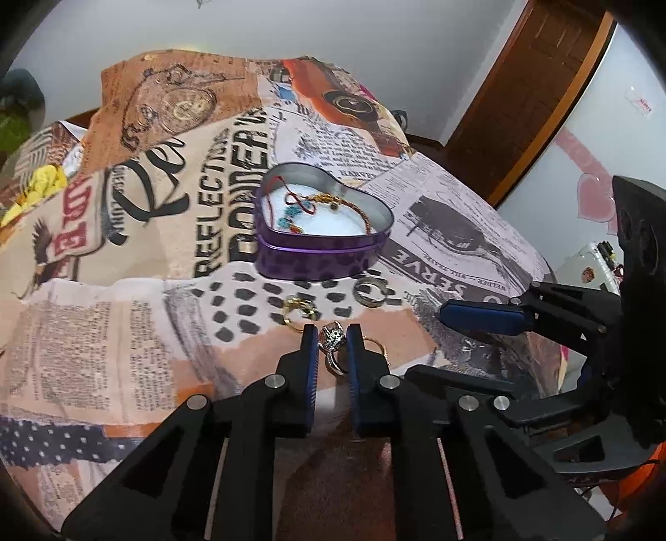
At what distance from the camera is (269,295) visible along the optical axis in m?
0.143

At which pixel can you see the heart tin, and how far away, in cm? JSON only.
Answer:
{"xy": [315, 257], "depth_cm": 14.8}

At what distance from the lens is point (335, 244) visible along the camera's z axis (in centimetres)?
14.8

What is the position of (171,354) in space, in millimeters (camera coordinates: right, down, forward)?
(-86, 46, 111)

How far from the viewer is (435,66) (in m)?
1.312

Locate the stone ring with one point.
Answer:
(331,338)

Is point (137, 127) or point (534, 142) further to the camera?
point (534, 142)

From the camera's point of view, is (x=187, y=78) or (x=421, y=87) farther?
(x=421, y=87)

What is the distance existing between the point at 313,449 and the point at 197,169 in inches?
9.43

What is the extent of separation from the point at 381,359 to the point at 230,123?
31.5 cm

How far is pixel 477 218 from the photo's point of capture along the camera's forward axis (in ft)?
0.960

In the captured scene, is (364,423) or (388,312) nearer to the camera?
(364,423)

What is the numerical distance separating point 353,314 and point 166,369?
4.38 inches

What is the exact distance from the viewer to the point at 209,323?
12.5 cm

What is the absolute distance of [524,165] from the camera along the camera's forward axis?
88.1 centimetres

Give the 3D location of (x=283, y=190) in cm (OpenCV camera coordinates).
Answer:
(-3.8, -5.8, 18.4)

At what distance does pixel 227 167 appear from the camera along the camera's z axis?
0.726 feet

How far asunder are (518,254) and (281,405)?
0.327 metres

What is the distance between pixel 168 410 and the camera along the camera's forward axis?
9.4 centimetres
